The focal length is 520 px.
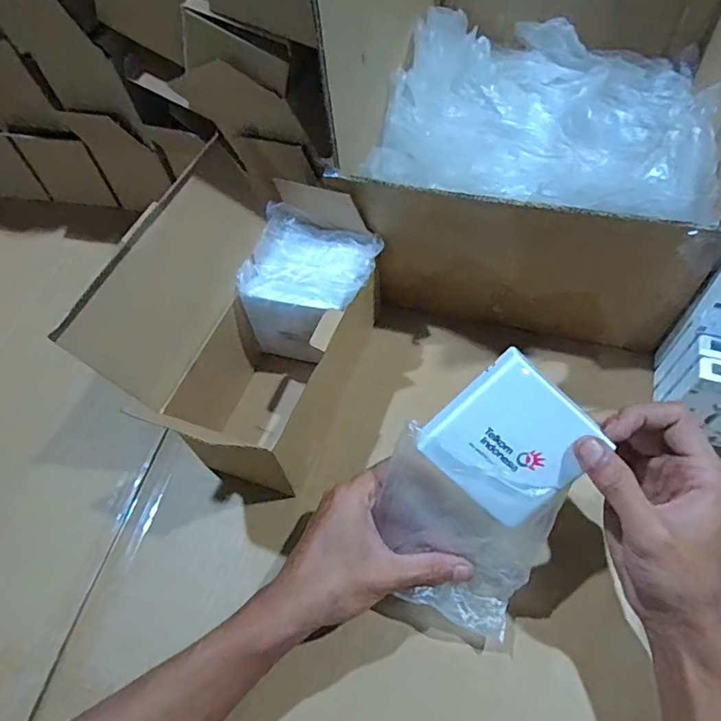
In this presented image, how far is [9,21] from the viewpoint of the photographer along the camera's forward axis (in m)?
0.476

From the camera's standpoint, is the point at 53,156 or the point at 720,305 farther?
the point at 53,156

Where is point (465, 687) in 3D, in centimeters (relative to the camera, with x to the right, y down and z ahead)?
(6.9, 21.6, 34.2)

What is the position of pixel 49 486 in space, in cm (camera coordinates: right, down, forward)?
(-26.4, 10.7, 43.9)

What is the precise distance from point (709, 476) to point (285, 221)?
14.34 inches

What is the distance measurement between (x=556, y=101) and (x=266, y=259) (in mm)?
321

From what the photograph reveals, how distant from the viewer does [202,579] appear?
0.402 m

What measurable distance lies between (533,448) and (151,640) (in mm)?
309

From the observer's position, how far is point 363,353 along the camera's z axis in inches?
19.51

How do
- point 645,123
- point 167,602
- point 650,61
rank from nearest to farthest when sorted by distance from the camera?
point 167,602, point 645,123, point 650,61

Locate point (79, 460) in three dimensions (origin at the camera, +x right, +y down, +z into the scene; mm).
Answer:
(-244, 87, 451)

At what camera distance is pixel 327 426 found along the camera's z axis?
455mm

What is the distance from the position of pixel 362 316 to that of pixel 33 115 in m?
0.429

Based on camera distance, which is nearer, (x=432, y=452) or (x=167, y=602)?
(x=432, y=452)

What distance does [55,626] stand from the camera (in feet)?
1.267

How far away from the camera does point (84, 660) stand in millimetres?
373

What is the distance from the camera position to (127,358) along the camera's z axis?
0.356 metres

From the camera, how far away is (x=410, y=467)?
34.9 centimetres

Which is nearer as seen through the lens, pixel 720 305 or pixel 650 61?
pixel 720 305

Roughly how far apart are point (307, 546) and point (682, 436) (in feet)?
0.785

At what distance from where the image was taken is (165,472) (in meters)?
0.450

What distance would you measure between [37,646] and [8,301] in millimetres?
343

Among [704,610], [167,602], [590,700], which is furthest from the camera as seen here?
[167,602]
